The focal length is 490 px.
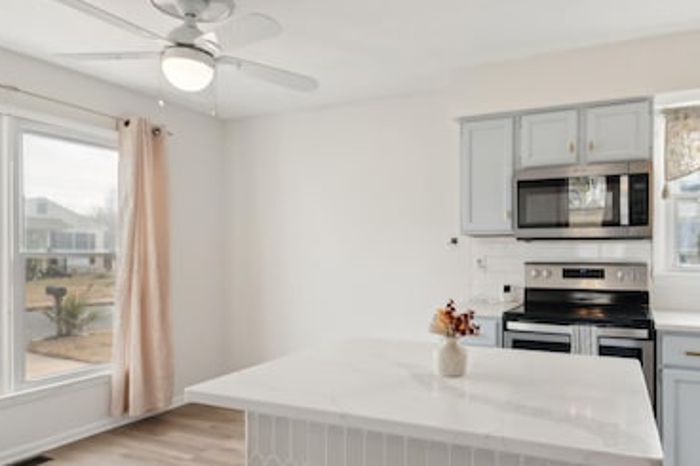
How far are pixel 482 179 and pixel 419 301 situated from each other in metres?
1.16

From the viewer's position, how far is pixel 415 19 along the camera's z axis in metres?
2.81

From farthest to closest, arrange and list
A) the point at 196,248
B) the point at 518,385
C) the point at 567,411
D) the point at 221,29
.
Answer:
the point at 196,248, the point at 221,29, the point at 518,385, the point at 567,411

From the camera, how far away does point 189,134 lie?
468 cm

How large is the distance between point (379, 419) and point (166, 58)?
71.0 inches

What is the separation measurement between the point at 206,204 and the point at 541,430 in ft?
13.9

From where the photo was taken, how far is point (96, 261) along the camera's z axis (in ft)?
13.1

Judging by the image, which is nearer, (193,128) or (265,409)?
(265,409)

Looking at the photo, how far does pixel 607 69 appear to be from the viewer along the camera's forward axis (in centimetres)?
299

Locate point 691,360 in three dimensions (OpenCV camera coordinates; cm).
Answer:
(182, 68, 242)

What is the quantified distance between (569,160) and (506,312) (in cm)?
104

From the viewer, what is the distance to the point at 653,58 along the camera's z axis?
9.38 feet

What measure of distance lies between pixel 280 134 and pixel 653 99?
308 cm

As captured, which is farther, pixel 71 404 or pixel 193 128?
pixel 193 128

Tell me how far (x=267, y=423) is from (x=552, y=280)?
243cm

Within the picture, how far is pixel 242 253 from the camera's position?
16.1 feet

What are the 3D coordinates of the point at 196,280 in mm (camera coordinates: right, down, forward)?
(-1381, 459, 4708)

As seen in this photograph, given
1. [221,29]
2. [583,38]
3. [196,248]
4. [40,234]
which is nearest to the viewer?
[221,29]

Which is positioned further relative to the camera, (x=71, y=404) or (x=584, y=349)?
(x=71, y=404)

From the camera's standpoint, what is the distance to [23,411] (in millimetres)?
3405

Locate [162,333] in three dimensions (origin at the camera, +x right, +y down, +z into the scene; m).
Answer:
(-1.48, 0.83, 4.09)

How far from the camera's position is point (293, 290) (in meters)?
4.60

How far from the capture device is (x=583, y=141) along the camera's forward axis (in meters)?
2.99
